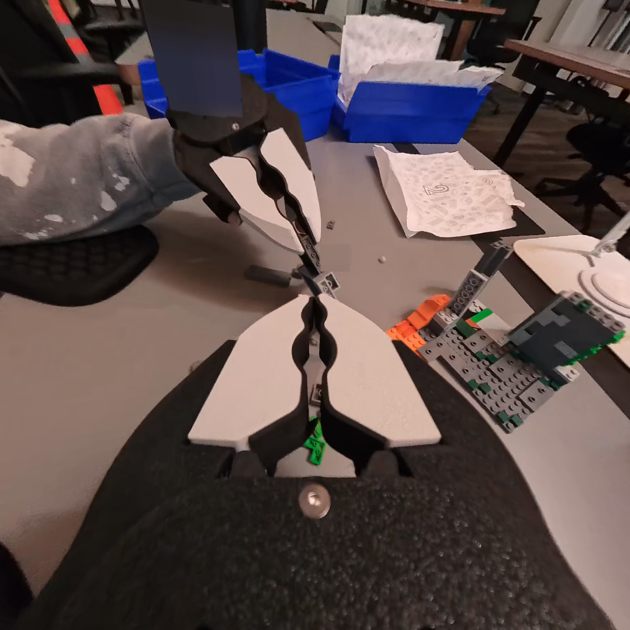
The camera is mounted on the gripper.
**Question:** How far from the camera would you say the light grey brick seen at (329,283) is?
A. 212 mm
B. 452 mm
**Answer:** A

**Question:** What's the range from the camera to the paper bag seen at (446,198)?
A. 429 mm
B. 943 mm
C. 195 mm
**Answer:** A

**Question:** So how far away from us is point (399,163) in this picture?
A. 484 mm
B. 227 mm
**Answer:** A

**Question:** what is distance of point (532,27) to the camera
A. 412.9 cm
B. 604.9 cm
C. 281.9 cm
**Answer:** C

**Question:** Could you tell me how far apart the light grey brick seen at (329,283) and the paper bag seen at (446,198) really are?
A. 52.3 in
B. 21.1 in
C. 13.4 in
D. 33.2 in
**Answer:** C

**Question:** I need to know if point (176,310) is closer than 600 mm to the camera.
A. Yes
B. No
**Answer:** A

